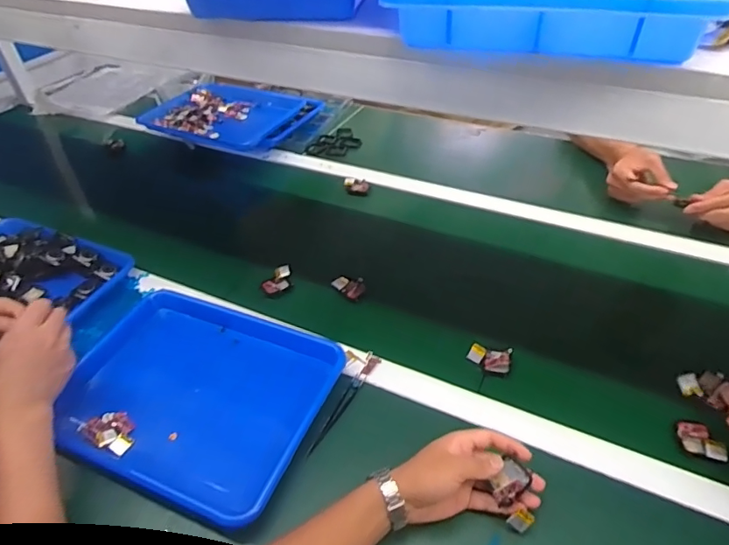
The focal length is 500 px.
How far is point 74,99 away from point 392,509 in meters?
1.36

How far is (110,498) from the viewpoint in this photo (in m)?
0.56

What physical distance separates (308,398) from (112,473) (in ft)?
0.75

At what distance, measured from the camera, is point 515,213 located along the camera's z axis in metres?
1.01

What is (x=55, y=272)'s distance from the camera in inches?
31.92

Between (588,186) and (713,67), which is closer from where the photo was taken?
(713,67)

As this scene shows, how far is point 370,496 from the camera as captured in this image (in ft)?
1.57

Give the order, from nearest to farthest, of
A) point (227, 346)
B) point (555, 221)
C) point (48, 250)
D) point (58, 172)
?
point (227, 346)
point (48, 250)
point (555, 221)
point (58, 172)

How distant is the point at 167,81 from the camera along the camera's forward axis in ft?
4.27

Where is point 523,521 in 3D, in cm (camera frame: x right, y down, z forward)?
(15.6, 24.4, 48.6)

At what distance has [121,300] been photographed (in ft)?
2.55

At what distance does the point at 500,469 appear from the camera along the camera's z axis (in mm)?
498

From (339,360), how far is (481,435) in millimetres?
199

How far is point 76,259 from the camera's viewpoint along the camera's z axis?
2.605ft

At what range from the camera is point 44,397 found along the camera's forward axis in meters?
0.54

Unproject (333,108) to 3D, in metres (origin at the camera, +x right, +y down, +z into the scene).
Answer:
(-0.076, -0.408, 1.241)

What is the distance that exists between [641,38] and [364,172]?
741 millimetres

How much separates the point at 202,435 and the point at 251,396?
71 mm

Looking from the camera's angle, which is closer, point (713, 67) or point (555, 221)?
point (713, 67)

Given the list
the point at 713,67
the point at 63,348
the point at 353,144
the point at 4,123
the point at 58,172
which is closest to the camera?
the point at 713,67

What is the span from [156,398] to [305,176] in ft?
2.48

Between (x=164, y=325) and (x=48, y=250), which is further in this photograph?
(x=48, y=250)

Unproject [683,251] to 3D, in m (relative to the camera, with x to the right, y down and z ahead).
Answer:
(0.559, -0.037, 0.865)
